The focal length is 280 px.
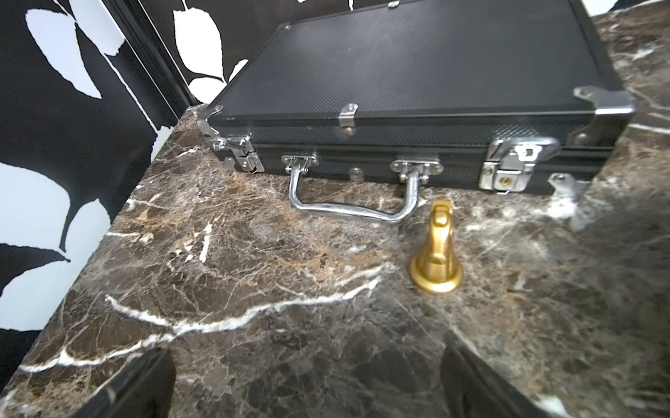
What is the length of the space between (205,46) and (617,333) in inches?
19.40

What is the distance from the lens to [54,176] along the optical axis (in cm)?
25.9

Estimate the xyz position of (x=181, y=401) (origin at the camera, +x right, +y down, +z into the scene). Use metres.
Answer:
(-0.093, 0.108, 0.161)

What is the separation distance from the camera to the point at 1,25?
223 millimetres

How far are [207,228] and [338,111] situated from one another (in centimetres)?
15.2

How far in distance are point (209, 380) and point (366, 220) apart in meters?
0.144

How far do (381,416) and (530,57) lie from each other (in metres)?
0.223

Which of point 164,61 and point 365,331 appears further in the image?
point 164,61

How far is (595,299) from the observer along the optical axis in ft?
0.526

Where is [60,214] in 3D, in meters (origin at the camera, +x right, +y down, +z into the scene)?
(-0.284, 0.006, 0.262)

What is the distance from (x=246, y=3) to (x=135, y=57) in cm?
17.6

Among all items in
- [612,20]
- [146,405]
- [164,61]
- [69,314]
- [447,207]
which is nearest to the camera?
[146,405]

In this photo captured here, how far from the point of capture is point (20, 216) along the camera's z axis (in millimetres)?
229

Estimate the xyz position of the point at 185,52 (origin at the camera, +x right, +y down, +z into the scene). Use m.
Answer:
(-0.227, -0.222, 0.398)

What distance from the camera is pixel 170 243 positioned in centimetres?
24.3

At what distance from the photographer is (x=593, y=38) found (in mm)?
193

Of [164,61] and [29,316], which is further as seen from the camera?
[164,61]

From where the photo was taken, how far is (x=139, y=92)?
14.57 inches

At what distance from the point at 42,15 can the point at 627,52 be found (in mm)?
575

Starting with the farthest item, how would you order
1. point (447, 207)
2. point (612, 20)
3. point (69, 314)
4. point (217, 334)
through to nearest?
point (612, 20) > point (69, 314) > point (217, 334) > point (447, 207)

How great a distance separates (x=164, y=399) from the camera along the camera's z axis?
84 millimetres

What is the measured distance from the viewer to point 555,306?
0.529 feet

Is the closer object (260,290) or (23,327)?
(260,290)
